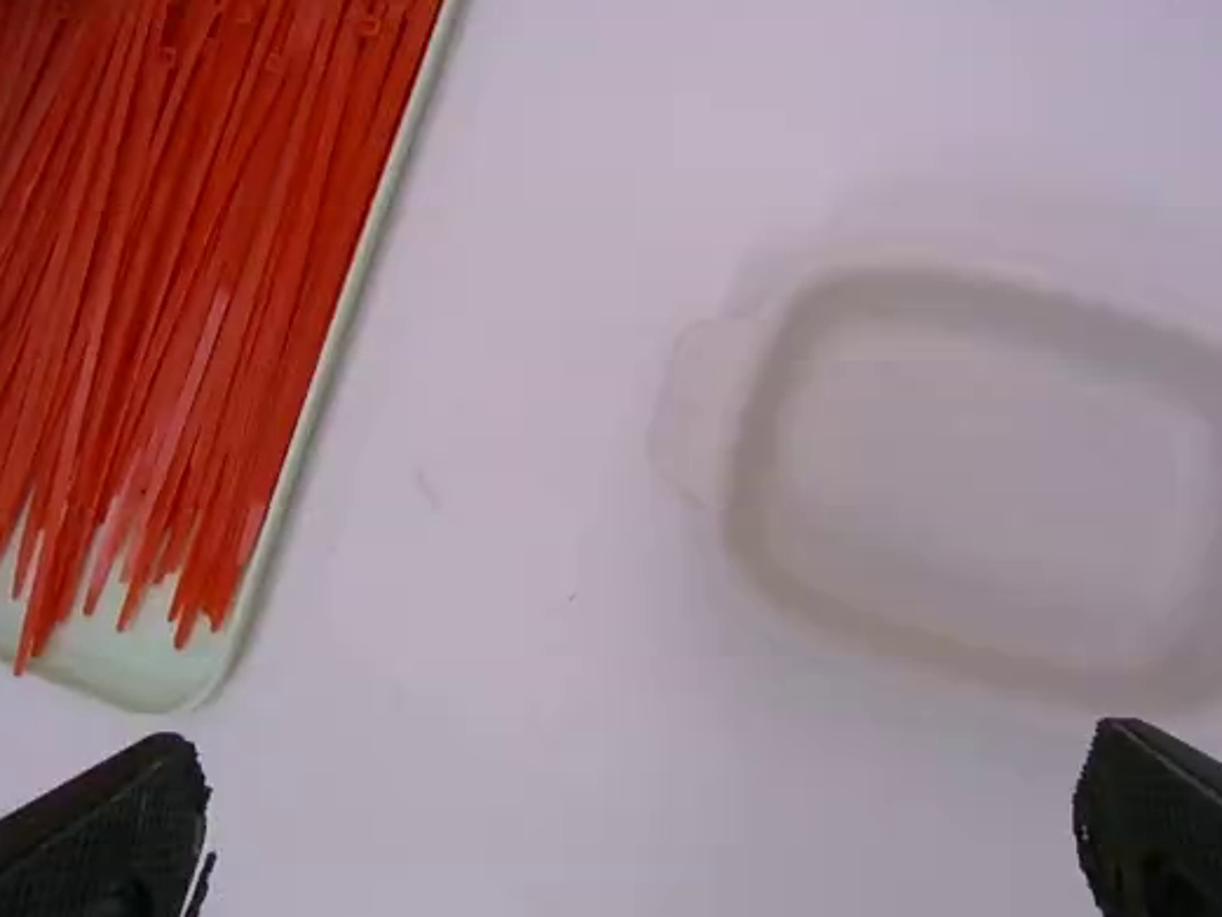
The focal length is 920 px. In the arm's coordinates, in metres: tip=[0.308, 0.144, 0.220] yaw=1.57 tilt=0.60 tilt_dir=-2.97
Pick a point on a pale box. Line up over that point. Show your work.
Pale box: pixel (1012, 479)
Where the gripper would land: (728, 626)
Error right in the image ≈ 0.105 m
Error up in the image ≈ 0.053 m
Image right, in the arm's axes = (cos(yaw), sin(yaw)) = (cos(1.57), sin(1.57)) = (0.001, 1.000)
Image up, in the arm's axes = (-sin(yaw), cos(yaw)) = (-1.000, 0.001)
Move = error right × image right + error up × image up = 0.105 × (0.001, 1.000) + 0.053 × (-1.000, 0.001) = (-0.053, 0.105) m
New position = tip + move = (0.308, 0.144) + (-0.053, 0.105) = (0.255, 0.249) m
Length of the move = √((-0.053)² + 0.105²) = 0.118 m
Already lined up (within 0.02 m)? 0.118 ≥ 0.02, so no
